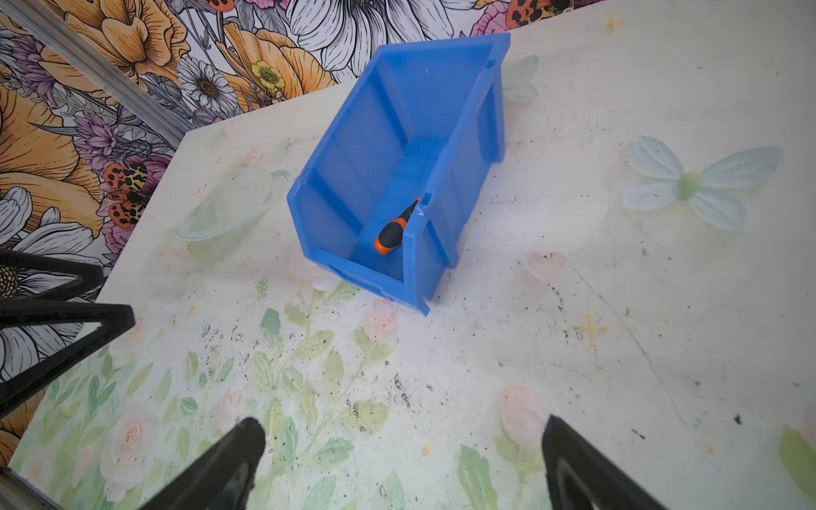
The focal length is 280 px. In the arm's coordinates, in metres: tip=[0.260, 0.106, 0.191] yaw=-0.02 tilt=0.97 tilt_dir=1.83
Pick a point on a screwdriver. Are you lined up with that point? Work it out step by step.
Screwdriver: at (389, 239)
Spot straight below the gripper: (477, 419)
Offset right in the picture ≈ -0.077 m
Offset up in the picture ≈ 0.175 m
Picture right, in the arm's axes = (cos(yaw), sin(yaw)) = (cos(-0.02), sin(-0.02)) = (1.000, -0.020)
Picture up, in the arm's axes = (-sin(yaw), cos(yaw)) = (0.020, 1.000)
Move = offset right × picture right + offset up × picture up = -0.077 × (1.000, -0.020) + 0.175 × (0.020, 1.000) = (-0.073, 0.177) m
Target = tip + move = (0.260, 0.106) + (-0.073, 0.177) = (0.187, 0.283) m
Length of the move = √((-0.073)² + 0.177²) = 0.191 m
Lined up (within 0.02 m)? 0.191 ≥ 0.02, so no
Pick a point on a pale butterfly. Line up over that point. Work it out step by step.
Pale butterfly: at (667, 185)
Spot straight below the gripper: (477, 419)
Offset right in the picture ≈ 0.192 m
Offset up in the picture ≈ 0.179 m
Picture right, in the arm's axes = (cos(yaw), sin(yaw)) = (cos(-0.02), sin(-0.02)) = (1.000, -0.020)
Picture up, in the arm's axes = (-sin(yaw), cos(yaw)) = (0.020, 1.000)
Move = offset right × picture right + offset up × picture up = 0.192 × (1.000, -0.020) + 0.179 × (0.020, 1.000) = (0.196, 0.175) m
Target = tip + move = (0.260, 0.106) + (0.196, 0.175) = (0.456, 0.281) m
Length of the move = √(0.196² + 0.175²) = 0.263 m
Already lined up (within 0.02 m)? 0.263 ≥ 0.02, so no
